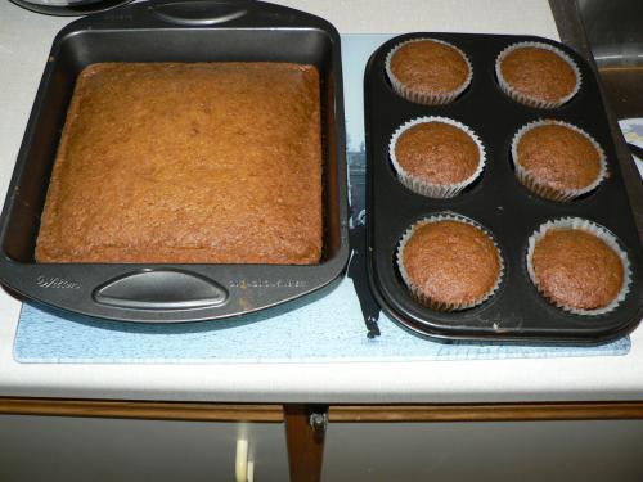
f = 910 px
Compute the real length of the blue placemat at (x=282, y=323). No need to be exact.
It measures roughly 41 centimetres.

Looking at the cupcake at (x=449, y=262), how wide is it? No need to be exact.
About 7 centimetres across.

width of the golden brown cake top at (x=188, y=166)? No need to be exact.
I'd put it at 20 centimetres.

